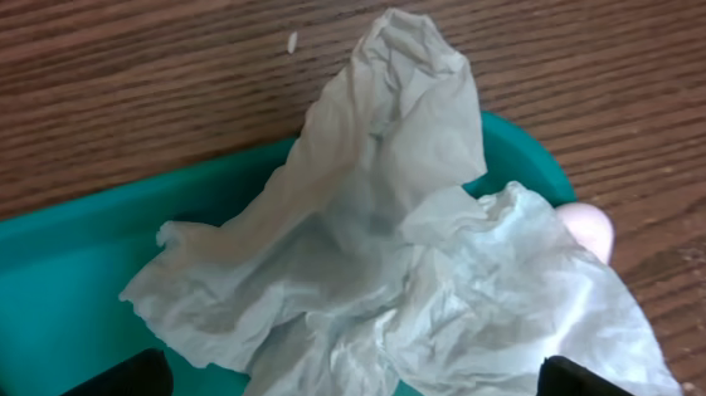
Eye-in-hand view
I need to know whether the teal tray at column 45, row 331 is less than 6 cm from the hand's fingertips.
Options: No | Yes
-> No
